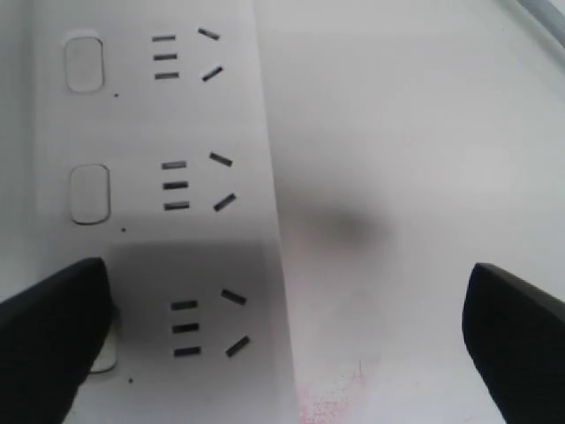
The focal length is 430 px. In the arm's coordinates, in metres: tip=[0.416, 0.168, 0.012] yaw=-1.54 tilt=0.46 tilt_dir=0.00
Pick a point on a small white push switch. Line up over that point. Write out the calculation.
Small white push switch: pixel (83, 52)
Where the gripper would land: (286, 315)
Offset right in the picture ≈ -0.062 m
Offset up in the picture ≈ 0.075 m
Picture right, in the arm's axes = (cos(yaw), sin(yaw)) = (cos(-1.54), sin(-1.54)) = (0.031, -1.000)
Picture up, in the arm's axes = (-sin(yaw), cos(yaw)) = (1.000, 0.031)
Move = offset right × picture right + offset up × picture up = -0.062 × (0.031, -1.000) + 0.075 × (1.000, 0.031) = (0.073, 0.064) m
New position = tip + move = (0.416, 0.168) + (0.073, 0.064) = (0.489, 0.232) m
Length of the move = √(0.073² + 0.064²) = 0.097 m
Lined up before the move (within 0.02 m)? 0.097 ≥ 0.02, so no
